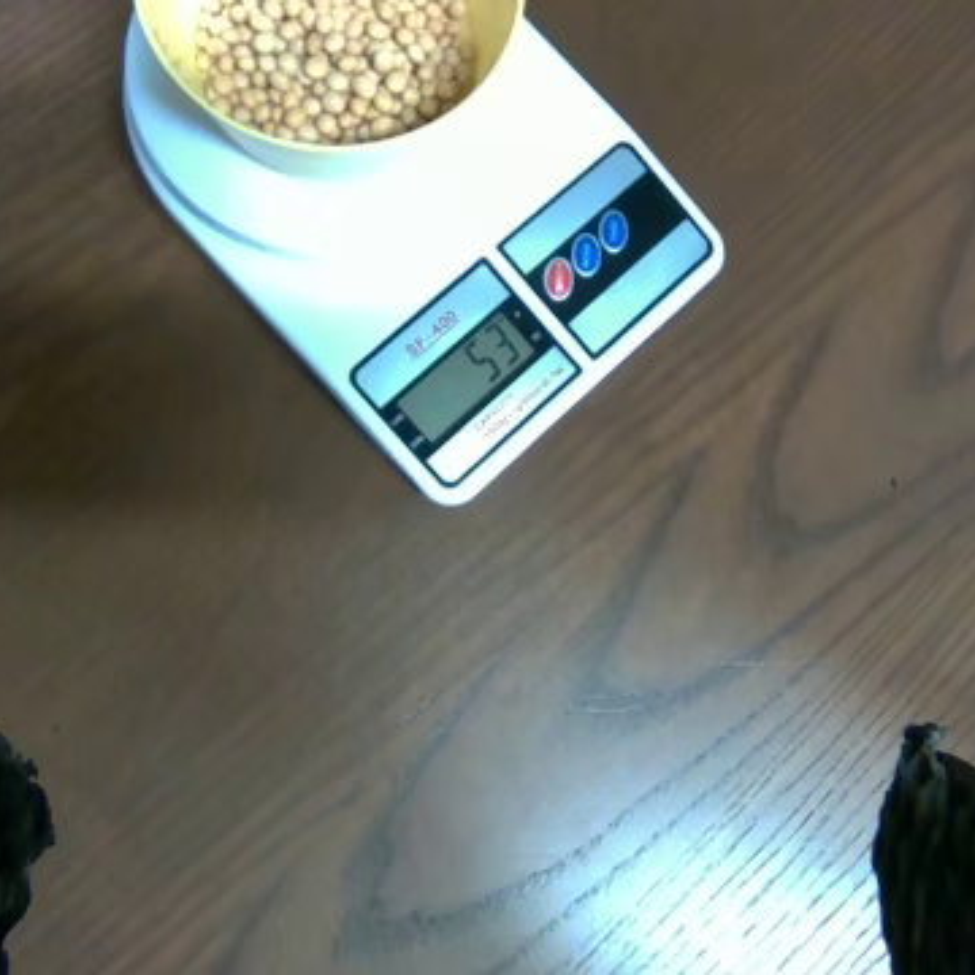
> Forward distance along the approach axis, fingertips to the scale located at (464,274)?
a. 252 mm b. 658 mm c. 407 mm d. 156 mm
a.
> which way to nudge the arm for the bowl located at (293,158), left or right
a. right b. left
b.
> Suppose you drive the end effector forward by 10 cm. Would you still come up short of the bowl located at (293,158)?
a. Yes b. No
a.
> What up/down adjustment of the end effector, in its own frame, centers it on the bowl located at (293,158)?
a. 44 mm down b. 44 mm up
b.
